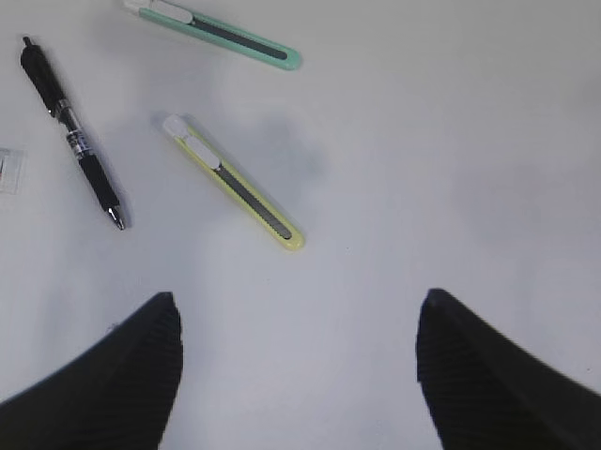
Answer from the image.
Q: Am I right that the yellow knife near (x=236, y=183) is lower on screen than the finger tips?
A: no
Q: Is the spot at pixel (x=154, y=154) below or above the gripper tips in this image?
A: above
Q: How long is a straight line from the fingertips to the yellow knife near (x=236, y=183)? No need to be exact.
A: approx. 0.21 metres
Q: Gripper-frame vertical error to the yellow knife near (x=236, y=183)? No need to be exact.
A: 0.04 metres down
